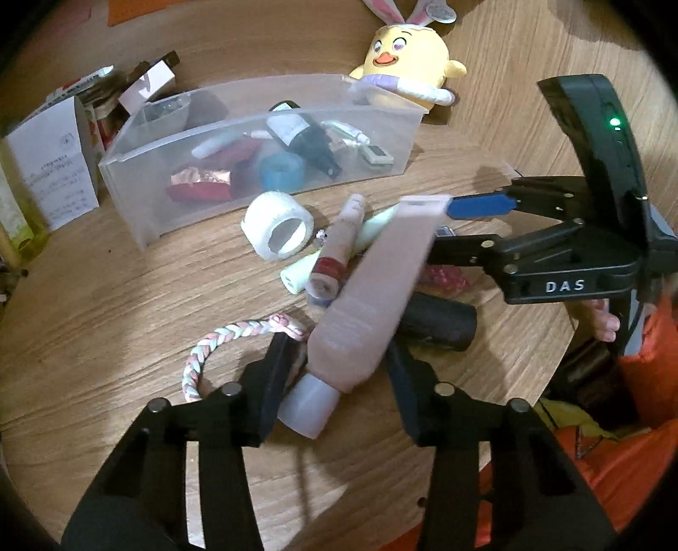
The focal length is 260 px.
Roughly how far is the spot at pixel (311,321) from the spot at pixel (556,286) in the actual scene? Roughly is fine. around 5 inches
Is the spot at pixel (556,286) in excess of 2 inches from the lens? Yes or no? yes
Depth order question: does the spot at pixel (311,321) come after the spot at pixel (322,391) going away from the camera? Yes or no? yes
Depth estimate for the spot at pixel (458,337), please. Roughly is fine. around 5 inches
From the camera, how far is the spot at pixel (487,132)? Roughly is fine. around 13 inches
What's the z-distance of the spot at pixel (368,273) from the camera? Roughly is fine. around 5 inches
